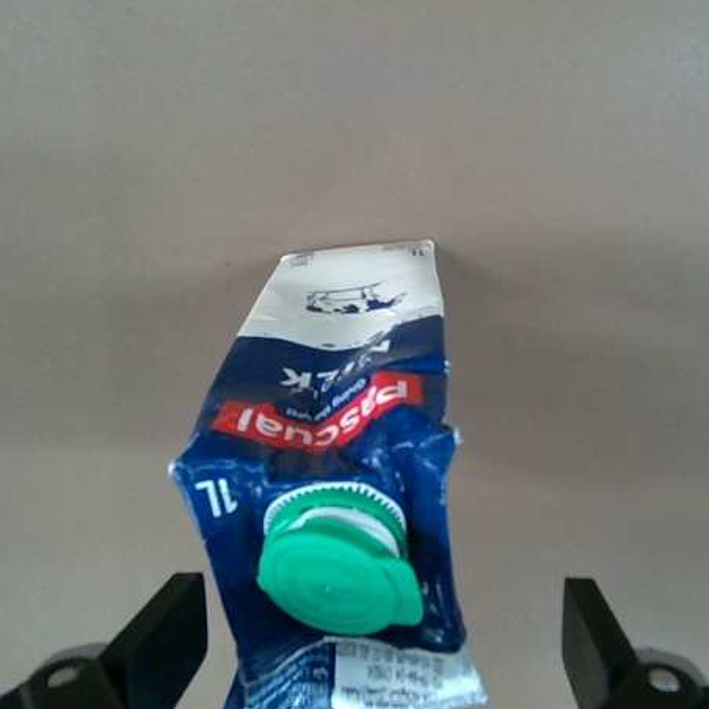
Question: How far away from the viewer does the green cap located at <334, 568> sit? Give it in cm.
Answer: 12.0 cm.

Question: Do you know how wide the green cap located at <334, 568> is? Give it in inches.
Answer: 1.2 in.

